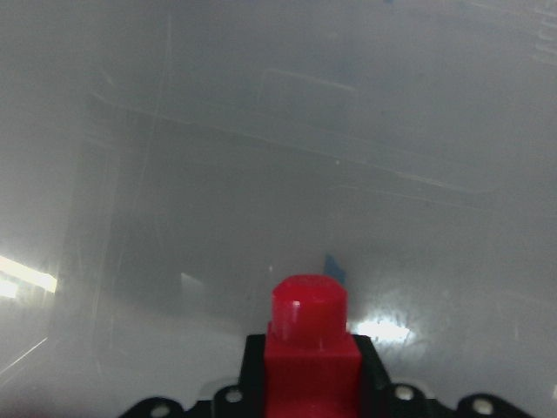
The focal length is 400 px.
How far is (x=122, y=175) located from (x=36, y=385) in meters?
0.096

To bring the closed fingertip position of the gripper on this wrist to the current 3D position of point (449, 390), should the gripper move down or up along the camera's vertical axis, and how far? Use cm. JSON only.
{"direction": "down", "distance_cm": 2.2}

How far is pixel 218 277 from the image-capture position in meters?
0.168

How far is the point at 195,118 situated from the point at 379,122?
75 mm

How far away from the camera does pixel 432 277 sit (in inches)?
6.81

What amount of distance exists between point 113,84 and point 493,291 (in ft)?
0.592

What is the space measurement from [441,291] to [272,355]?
0.084m

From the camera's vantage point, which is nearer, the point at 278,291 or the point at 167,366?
the point at 278,291

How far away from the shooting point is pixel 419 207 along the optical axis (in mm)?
170

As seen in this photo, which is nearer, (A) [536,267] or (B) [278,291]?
(B) [278,291]

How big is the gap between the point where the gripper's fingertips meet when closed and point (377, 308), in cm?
3.5

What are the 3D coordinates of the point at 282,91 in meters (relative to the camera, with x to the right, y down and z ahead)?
(0.000, -0.047, 0.163)

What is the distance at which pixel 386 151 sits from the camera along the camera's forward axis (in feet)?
0.548

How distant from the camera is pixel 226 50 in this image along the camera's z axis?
0.525 feet

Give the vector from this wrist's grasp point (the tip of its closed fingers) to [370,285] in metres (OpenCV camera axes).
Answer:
(0.026, -0.026, 0.011)

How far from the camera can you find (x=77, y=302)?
0.166m

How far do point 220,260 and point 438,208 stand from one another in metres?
0.094

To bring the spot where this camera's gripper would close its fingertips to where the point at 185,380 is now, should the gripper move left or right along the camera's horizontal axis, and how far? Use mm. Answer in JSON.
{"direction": "left", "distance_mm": 53}

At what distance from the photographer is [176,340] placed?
170 mm

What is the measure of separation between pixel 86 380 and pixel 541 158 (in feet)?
0.704

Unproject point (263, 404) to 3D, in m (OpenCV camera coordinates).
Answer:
(-0.006, 0.059, 0.122)

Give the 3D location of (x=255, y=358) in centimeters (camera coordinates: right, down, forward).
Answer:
(-0.9, 5.1, 13.6)

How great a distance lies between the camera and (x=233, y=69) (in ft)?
0.527

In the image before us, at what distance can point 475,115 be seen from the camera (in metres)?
0.168
